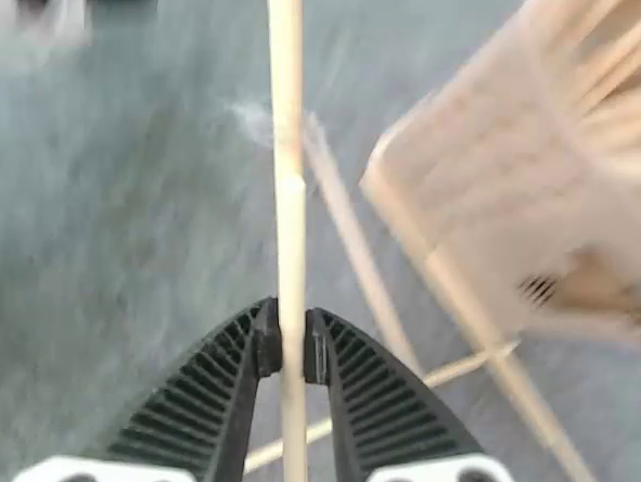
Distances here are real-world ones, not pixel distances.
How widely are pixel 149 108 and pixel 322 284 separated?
137 millimetres

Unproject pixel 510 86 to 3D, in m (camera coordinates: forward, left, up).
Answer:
(0.158, -0.062, 0.050)

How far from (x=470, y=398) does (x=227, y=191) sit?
7.42 inches

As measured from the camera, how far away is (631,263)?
0.542 feet

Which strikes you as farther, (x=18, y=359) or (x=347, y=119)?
(x=347, y=119)

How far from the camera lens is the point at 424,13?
0.308 m

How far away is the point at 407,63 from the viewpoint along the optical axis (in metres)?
0.304

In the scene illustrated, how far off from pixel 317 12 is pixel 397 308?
18.3 centimetres

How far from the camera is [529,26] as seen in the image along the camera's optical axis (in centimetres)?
13.8

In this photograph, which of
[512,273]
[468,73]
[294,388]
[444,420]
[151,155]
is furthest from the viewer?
[151,155]

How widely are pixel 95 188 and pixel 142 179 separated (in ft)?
0.078

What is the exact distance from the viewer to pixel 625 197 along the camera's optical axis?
14.7cm

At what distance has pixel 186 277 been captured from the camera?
26.8 cm

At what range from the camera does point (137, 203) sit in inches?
10.48

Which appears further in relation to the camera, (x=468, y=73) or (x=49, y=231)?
(x=49, y=231)

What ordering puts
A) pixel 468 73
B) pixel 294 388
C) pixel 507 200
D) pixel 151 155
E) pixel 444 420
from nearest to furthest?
pixel 444 420, pixel 294 388, pixel 468 73, pixel 507 200, pixel 151 155

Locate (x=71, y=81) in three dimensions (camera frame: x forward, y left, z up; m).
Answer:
(0.264, 0.133, 0.085)

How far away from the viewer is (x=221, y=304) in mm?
270

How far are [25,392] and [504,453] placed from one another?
0.876 feet

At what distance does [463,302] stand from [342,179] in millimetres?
103

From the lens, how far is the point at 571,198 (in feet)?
0.549

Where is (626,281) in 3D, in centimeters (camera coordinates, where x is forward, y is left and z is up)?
(17.4, -11.0, -1.5)
